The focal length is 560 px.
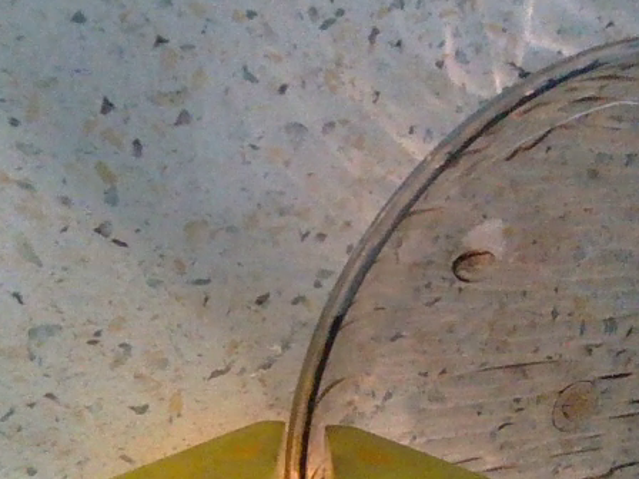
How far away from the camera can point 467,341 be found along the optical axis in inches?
4.16

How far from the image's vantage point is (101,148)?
0.07 metres

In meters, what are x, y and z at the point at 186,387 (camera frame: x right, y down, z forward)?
(-0.021, 0.024, 0.088)

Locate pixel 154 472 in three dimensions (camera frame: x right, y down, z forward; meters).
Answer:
(-0.021, 0.030, 0.071)

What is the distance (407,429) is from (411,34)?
7.1 centimetres

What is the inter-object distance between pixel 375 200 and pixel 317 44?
26mm

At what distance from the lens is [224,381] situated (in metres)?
0.09

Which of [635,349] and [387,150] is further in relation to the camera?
[635,349]

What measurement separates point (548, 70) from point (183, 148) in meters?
0.06

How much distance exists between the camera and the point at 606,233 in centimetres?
11.2

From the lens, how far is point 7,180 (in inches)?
2.82

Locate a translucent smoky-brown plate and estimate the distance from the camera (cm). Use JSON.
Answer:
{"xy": [554, 337], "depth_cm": 11.4}

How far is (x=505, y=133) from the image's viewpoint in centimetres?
9.7

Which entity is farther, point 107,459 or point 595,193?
point 595,193

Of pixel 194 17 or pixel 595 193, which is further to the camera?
pixel 595 193

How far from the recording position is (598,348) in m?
0.12

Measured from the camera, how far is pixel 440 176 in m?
0.10

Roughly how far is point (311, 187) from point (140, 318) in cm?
3.3
